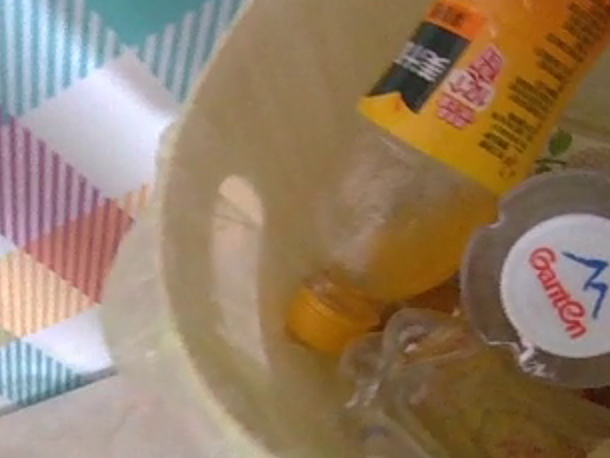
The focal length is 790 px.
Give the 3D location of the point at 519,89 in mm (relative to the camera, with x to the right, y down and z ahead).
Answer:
(65, -42, 254)

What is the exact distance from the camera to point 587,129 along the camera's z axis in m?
0.33

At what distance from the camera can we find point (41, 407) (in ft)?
2.27

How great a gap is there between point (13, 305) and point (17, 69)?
0.771ft

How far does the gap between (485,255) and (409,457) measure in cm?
6.8

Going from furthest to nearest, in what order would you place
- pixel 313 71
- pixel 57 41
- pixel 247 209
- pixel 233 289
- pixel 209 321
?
1. pixel 57 41
2. pixel 313 71
3. pixel 247 209
4. pixel 233 289
5. pixel 209 321

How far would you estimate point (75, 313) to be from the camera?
24.13 inches

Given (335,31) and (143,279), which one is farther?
(335,31)

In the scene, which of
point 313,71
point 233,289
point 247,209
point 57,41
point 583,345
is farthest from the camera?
point 57,41

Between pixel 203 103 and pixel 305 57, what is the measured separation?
48 millimetres

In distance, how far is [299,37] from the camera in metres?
0.30

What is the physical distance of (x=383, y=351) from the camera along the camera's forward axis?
24.5 centimetres

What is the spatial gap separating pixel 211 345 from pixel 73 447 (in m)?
0.47

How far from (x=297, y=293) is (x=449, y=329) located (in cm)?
7.8

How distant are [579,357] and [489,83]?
0.336ft

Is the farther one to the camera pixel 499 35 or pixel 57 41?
pixel 57 41

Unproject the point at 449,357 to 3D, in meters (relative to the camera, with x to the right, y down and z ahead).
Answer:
(0.041, 0.037, 0.230)

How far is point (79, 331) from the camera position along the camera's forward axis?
63.1cm

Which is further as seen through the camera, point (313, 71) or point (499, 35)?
point (313, 71)

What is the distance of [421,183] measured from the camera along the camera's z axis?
261 mm

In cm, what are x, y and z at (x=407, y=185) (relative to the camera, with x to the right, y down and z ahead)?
(3.2, -1.4, 26.3)

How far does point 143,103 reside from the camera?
45.7cm

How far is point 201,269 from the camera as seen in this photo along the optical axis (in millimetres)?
257
